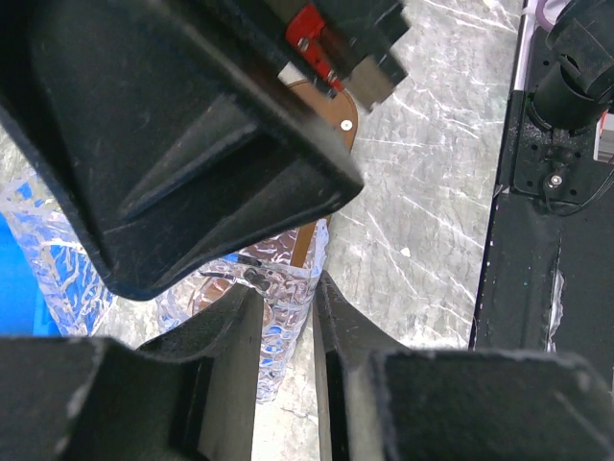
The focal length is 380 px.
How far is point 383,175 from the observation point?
39.6 centimetres

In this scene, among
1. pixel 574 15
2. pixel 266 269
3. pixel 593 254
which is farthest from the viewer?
pixel 593 254

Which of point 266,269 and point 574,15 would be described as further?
point 574,15

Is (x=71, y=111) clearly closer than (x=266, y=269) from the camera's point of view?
Yes

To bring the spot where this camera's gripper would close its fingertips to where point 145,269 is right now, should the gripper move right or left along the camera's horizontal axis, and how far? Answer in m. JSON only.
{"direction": "left", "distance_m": 0.037}

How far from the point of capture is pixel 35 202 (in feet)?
0.391

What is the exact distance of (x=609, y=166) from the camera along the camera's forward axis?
366 millimetres

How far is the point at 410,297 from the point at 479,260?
76 millimetres

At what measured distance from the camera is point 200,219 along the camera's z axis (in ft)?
0.300

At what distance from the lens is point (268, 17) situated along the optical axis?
73 millimetres

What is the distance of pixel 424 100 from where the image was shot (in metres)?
0.413

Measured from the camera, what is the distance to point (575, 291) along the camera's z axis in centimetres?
34.2

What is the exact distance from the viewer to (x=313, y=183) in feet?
0.254

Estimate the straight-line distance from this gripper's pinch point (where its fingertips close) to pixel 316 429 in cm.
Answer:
25.3

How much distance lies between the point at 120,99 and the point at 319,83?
4.1cm

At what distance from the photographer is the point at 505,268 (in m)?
0.357

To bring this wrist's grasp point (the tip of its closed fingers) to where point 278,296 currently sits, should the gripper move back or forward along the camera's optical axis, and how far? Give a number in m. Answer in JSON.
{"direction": "back", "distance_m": 0.025}

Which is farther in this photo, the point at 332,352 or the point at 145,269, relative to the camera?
the point at 145,269

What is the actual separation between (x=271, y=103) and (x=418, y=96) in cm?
40.0

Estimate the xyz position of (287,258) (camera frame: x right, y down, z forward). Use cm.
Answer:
(-0.7, 0.9, 13.5)

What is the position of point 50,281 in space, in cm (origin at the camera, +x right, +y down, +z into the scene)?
(-9.2, 1.8, 13.4)

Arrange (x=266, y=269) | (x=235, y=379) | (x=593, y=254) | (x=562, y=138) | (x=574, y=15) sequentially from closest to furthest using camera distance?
(x=235, y=379)
(x=266, y=269)
(x=574, y=15)
(x=593, y=254)
(x=562, y=138)

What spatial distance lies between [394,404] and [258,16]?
7.1cm

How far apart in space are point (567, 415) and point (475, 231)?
371mm

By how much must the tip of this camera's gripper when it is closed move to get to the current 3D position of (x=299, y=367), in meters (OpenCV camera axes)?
(0.000, 0.110, 0.208)

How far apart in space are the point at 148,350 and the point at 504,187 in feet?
1.271

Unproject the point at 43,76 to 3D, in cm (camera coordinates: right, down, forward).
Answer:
(-4.5, -2.7, 6.4)
